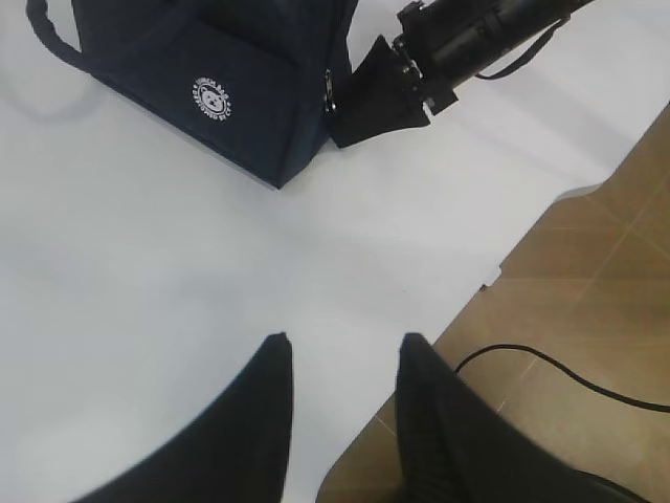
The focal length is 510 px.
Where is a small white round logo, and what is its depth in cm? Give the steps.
Location: (210, 96)
Opposite edges: (197, 80), (226, 118)
Span in pixels = √((226 - 197)² + (118 - 80)²) = 48 px
Physical span ≈ 3.2 cm
Depth = focal length · physical span / span in pixels = 510 · 3.2 / 48 = 34.0 cm
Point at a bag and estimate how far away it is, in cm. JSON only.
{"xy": [233, 72], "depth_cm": 32.7}
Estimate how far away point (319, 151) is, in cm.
45.9
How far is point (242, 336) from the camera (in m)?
0.38
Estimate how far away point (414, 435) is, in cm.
9.7
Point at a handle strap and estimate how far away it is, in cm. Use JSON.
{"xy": [154, 41], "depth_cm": 34.0}
